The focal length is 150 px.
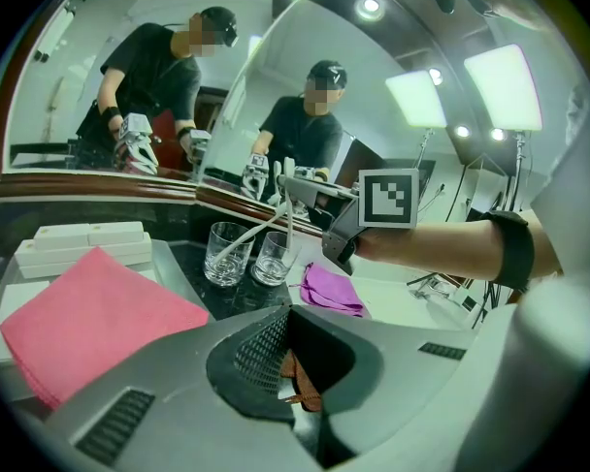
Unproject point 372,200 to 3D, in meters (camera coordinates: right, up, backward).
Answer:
(0.086, 0.039, -0.150)

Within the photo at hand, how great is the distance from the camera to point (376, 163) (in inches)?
71.16

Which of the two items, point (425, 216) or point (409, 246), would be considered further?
point (425, 216)

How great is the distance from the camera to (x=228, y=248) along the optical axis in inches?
8.24

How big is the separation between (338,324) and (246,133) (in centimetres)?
176.6

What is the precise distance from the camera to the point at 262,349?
0.071m

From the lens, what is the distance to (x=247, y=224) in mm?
315

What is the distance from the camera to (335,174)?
5.845ft

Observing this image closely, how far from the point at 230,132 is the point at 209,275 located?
64.49 inches

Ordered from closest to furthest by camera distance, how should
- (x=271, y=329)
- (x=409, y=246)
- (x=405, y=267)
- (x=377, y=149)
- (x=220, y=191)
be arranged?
(x=271, y=329), (x=409, y=246), (x=220, y=191), (x=405, y=267), (x=377, y=149)

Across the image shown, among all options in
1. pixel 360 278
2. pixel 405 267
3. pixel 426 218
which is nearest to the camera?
pixel 360 278

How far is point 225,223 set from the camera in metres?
0.248

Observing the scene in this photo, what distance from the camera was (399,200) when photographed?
0.138 meters

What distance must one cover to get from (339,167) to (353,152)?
0.287 m

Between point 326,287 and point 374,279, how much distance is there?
319mm

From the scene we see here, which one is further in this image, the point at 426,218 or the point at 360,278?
the point at 426,218

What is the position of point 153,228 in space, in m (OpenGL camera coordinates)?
(-0.267, 0.013, -0.211)

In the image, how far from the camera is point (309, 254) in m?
0.396

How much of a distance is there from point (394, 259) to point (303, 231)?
21.6cm

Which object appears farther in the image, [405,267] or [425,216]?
[425,216]

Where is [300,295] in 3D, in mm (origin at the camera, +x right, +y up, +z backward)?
(12, -126, -300)

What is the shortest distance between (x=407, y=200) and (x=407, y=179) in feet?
0.072

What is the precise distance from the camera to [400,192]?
135 mm
